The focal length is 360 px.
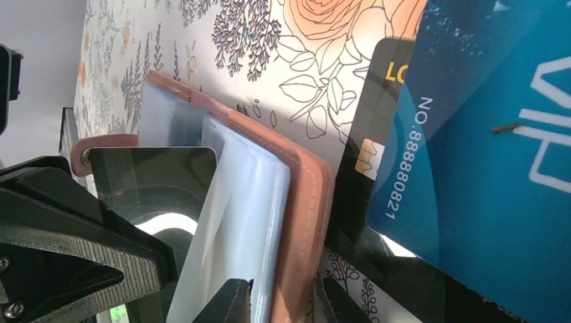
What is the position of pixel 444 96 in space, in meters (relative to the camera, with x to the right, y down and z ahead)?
(0.031, -0.013, 0.071)

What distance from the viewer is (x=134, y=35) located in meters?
0.245

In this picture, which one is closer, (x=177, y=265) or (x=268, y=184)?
(x=268, y=184)

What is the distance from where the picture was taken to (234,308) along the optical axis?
2.91 inches

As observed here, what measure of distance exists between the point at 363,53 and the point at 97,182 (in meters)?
0.111

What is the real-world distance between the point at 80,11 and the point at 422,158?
0.488 metres

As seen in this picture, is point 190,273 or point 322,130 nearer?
point 322,130

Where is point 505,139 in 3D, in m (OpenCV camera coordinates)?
(0.038, -0.004, 0.062)

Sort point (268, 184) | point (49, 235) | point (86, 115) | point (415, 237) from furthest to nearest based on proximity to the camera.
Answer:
point (86, 115) > point (49, 235) > point (268, 184) > point (415, 237)

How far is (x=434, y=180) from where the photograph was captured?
7.2 centimetres

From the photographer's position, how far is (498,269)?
62 mm

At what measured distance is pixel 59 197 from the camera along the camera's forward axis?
0.487 feet

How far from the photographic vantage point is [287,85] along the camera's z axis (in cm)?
11.2

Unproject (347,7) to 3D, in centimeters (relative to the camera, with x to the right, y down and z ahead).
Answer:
(1.6, -3.9, 9.3)

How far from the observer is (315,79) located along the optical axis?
0.102 meters

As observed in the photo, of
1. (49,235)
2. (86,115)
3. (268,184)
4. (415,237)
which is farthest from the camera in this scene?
(86,115)

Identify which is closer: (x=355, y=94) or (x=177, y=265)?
(x=355, y=94)

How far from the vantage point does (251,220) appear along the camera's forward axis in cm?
10.4

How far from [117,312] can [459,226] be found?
293 millimetres

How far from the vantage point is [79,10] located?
0.430 m

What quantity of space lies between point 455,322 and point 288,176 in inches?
1.95

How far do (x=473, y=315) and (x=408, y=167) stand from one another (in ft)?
0.100
